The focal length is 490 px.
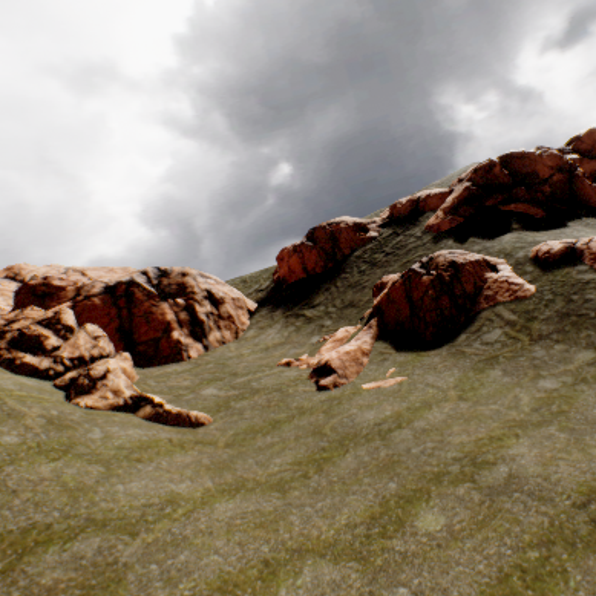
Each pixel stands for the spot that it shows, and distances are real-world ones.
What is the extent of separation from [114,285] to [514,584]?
25078 mm

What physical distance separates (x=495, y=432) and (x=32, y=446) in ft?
38.1

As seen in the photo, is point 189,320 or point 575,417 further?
point 189,320

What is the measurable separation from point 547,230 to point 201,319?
63.1ft

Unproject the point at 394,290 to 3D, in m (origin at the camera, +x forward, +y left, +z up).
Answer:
(22.79, -4.62, 0.41)

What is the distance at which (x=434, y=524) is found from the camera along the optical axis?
9.83 metres

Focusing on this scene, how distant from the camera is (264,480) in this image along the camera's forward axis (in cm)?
1288

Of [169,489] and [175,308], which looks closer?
[169,489]

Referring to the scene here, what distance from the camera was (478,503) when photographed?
994 centimetres

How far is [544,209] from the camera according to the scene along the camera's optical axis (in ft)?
83.5

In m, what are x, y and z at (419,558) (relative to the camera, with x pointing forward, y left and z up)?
(9.06, -2.18, -4.46)

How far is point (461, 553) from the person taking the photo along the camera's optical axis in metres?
8.89

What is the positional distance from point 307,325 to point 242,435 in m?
11.9

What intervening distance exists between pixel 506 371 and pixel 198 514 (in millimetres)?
9860

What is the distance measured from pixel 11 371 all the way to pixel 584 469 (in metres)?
18.4

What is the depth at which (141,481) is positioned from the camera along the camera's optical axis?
13064 mm

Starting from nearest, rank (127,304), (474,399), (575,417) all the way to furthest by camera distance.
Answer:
1. (575,417)
2. (474,399)
3. (127,304)

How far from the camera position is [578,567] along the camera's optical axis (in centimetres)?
781

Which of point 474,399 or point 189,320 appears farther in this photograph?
point 189,320

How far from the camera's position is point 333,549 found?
9.84 meters

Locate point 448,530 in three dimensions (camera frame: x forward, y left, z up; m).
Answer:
(9.55, -2.87, -4.28)

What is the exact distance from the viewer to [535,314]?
57.7ft

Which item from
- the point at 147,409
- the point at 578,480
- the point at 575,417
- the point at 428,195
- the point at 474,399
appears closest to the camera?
the point at 578,480
